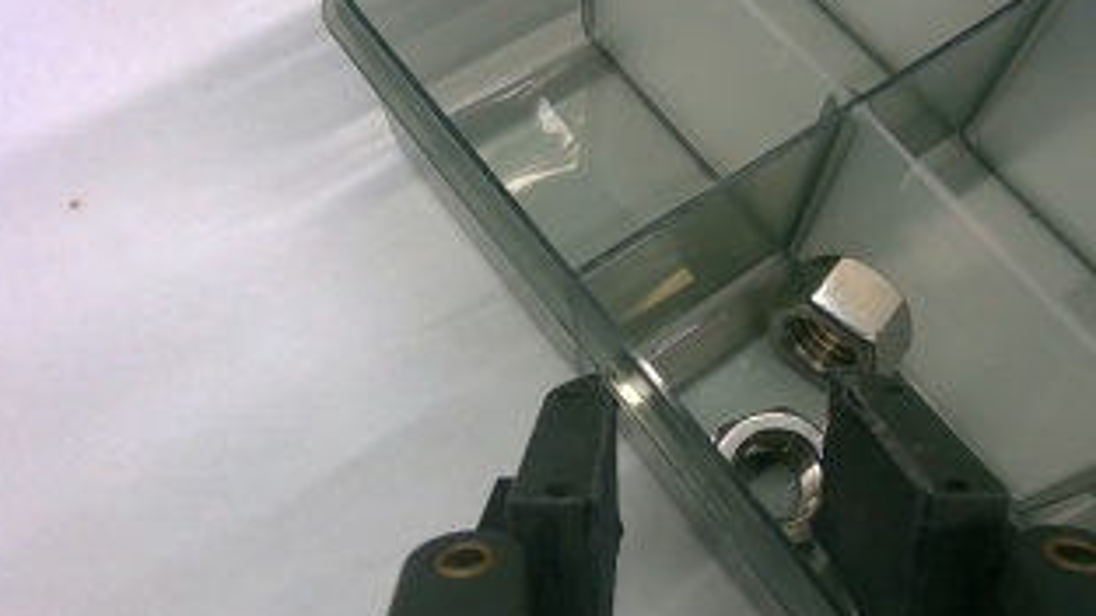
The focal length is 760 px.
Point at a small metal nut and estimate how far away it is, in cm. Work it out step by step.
Location: (838, 309)
Edges: (772, 316), (908, 316)
Apparent size = 908 - 772 = 136 px
Actual size ≈ 2.2 cm
Distance = focal length × actual size / apparent size = 760 × 2.2 / 136 = 12.3 cm
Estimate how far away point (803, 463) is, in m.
0.12
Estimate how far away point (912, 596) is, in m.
0.07
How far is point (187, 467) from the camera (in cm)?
12.4
